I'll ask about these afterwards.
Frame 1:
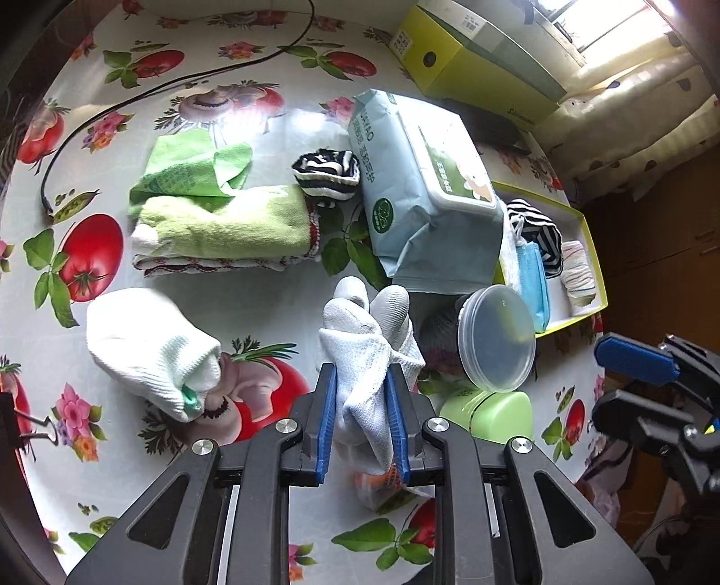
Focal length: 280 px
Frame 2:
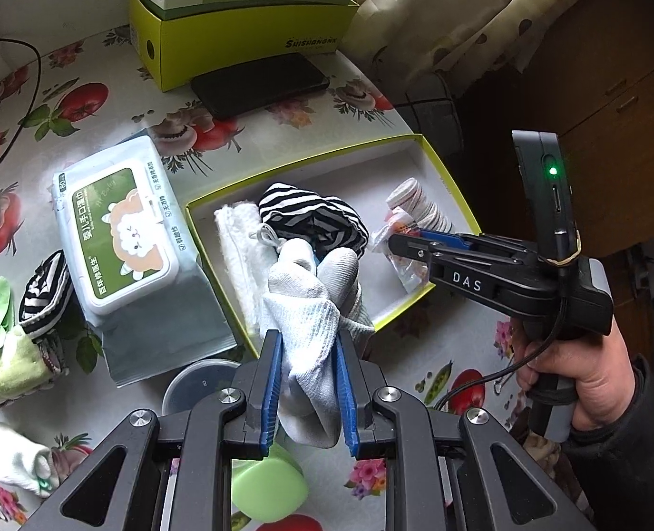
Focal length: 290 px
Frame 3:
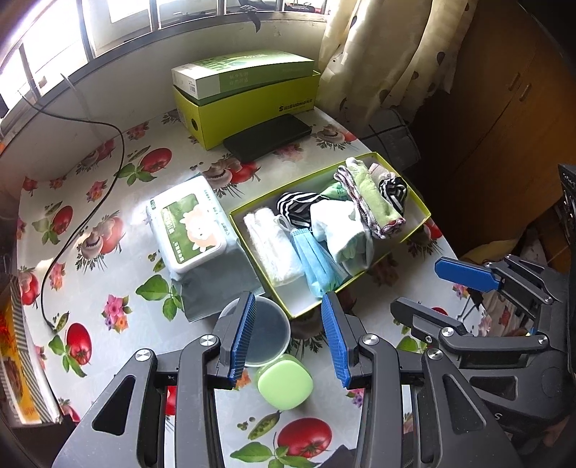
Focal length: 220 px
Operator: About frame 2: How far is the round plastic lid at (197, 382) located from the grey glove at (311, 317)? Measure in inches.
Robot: Approximately 3.5 inches
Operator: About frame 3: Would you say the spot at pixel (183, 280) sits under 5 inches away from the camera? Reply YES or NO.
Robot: NO
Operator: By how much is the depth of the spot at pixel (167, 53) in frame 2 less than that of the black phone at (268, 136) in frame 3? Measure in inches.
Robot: 7.0 inches
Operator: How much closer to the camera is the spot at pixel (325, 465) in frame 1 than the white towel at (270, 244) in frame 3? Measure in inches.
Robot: 7.7 inches
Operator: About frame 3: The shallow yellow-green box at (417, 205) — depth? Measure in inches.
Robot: Approximately 12.9 inches
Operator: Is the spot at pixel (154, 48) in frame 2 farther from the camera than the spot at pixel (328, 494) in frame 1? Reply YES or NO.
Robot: YES
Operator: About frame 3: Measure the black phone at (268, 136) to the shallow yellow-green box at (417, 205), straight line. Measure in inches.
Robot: Approximately 11.6 inches
